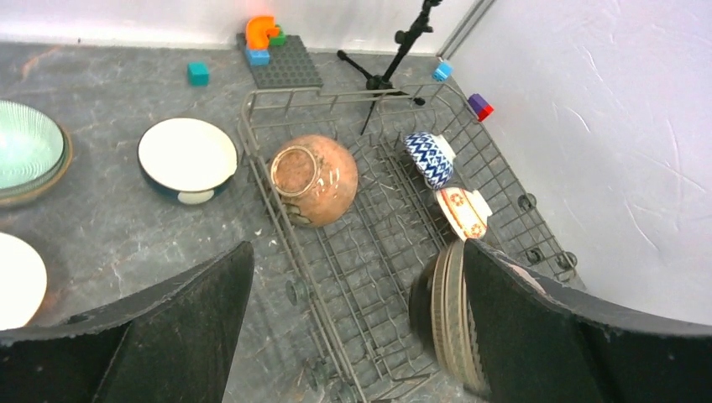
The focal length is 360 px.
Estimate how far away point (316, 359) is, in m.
0.456
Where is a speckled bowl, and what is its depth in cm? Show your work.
Location: (189, 159)
Edges: (142, 137), (229, 180)
Span in the image = √((229 − 142)² + (180 − 137)²) = 97 px
Actual span ≈ 11.3 cm
Depth = focal length × actual span / span in the image = 360 × 11.3 / 97 = 41.9 cm
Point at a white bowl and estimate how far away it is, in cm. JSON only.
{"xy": [23, 272], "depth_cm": 33.1}
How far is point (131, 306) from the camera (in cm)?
8.2
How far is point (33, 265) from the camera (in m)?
0.337
